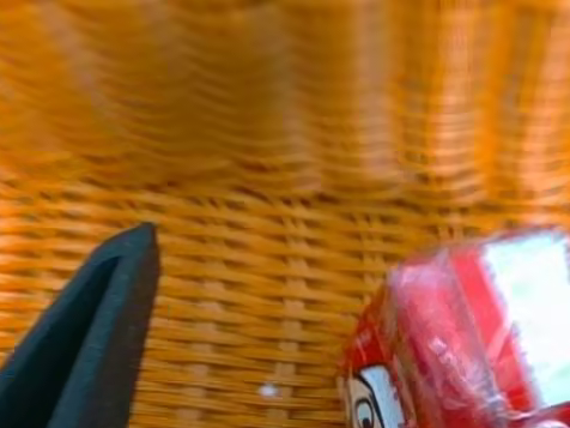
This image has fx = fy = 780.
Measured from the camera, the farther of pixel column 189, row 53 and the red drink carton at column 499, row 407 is pixel column 189, row 53.
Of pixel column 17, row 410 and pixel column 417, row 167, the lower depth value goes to pixel column 17, row 410.
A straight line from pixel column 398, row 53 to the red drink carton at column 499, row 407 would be 0.098 m long.
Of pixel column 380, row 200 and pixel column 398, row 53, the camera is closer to pixel column 398, row 53.
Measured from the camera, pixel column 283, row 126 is 0.212 m away.
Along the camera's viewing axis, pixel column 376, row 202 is 0.225 m out.
